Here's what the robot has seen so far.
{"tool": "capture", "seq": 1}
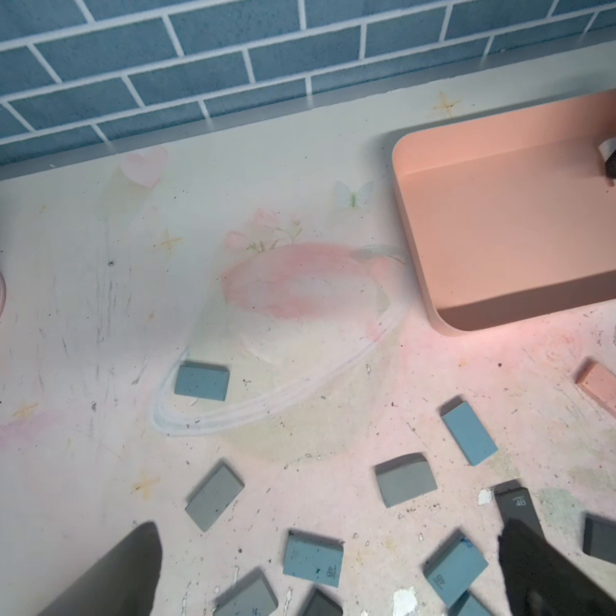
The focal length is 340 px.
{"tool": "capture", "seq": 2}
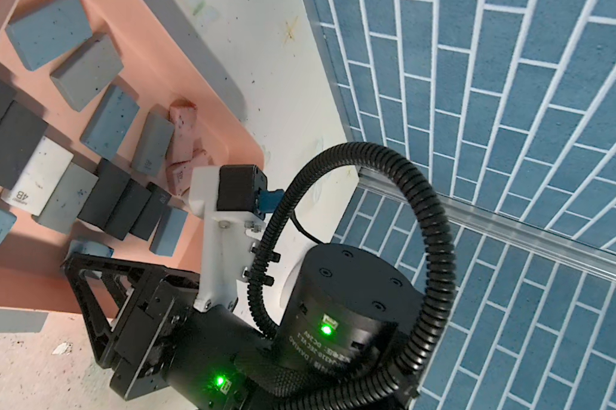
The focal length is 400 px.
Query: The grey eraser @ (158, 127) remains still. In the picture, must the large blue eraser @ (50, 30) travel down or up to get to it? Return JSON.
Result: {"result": "down"}
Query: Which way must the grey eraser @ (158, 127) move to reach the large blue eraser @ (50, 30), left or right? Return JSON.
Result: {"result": "left"}
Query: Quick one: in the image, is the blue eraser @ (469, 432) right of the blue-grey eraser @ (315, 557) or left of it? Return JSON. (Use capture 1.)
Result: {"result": "right"}
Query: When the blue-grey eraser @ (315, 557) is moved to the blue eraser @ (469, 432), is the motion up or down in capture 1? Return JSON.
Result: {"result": "up"}
